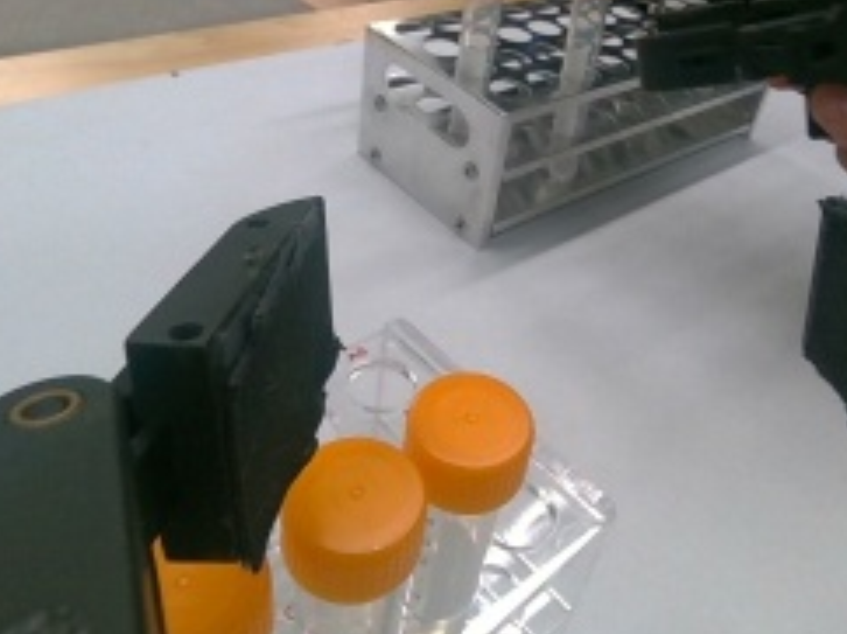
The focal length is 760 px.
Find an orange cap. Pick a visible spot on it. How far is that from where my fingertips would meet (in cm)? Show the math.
Where the fingertips would meet: pixel (559, 251), depth ≈ 11.2 cm
Orange cap: pixel (470, 422), depth ≈ 12.1 cm
Forward = object depth - fingertip depth = 12.1 - 11.2 = 0.9 cm
Right of the fingertips ≈ -1.3 cm
Down from the fingertips ≈ 2.7 cm
Straight-line distance = √(forward² + right² + down²) = √(0.9² + (-1.3)² + 2.7²) = 3.1 cm
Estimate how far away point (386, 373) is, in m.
0.20
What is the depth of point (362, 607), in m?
0.11
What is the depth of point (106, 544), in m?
0.05
